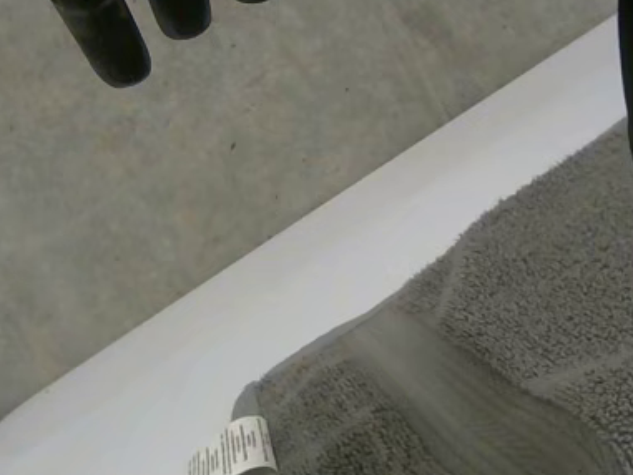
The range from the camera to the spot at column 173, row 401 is 43.4 cm.
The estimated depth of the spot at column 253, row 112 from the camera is 65.8 cm.
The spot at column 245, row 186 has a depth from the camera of 67.0 cm.
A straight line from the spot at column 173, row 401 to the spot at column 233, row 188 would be 28.1 cm long.
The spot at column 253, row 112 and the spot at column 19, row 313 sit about 29.5 cm from each other.
